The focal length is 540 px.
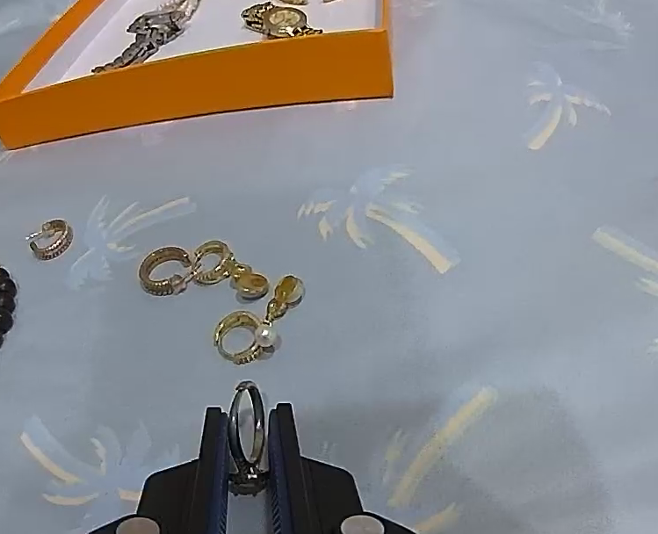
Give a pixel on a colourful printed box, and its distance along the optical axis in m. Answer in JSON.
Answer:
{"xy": [189, 118], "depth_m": 0.233}

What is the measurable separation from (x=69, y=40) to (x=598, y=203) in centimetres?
31.8

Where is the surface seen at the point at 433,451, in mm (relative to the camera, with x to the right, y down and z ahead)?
(25, 42, 120)

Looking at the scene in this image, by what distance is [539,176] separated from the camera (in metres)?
0.173

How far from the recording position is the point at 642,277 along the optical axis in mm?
140

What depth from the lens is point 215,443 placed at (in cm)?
10.4

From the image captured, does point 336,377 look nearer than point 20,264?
Yes

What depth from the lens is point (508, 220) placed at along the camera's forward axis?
0.533 ft

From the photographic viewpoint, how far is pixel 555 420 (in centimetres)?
11.9

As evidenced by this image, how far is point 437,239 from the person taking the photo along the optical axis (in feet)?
0.532

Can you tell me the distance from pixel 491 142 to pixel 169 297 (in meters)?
0.124

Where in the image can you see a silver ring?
[248, 427]

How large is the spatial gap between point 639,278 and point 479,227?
52 millimetres

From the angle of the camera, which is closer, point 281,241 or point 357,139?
point 281,241

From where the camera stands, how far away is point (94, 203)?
0.666ft

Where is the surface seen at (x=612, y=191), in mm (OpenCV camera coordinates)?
(96, -26, 164)

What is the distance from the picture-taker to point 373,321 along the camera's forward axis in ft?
0.480

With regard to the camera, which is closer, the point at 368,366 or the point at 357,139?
the point at 368,366

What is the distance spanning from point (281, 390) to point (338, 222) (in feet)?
0.199
